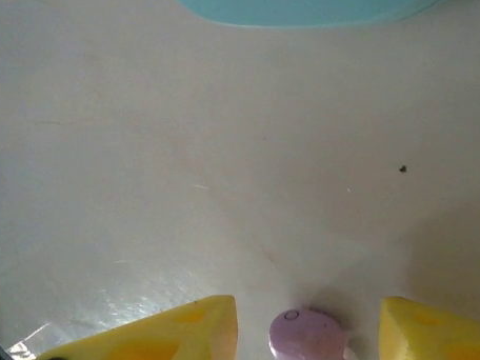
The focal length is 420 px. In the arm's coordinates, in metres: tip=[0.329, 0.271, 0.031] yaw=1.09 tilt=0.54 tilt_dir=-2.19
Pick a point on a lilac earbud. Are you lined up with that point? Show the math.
Lilac earbud: at (307, 340)
Spot straight below the gripper: (341, 276)
Error right in the image ~ -0.003 m
Error up in the image ~ -0.015 m
Image right, in the arm's axes = (cos(yaw), sin(yaw)) = (cos(1.09), sin(1.09)) = (0.462, 0.887)
Image up, in the arm's axes = (-sin(yaw), cos(yaw)) = (-0.887, 0.462)
Move = error right * image right + error up * image up = -0.003 * (0.462, 0.887) + (-0.015) * (-0.887, 0.462) = (0.012, -0.010) m
New position = tip + move = (0.329, 0.271) + (0.012, -0.010) = (0.341, 0.261) m
Distance to move = sqrt(0.012**2 + (-0.010)**2) = 0.016 m
Lined up (within 0.02 m)? 0.016 < 0.02, so yes
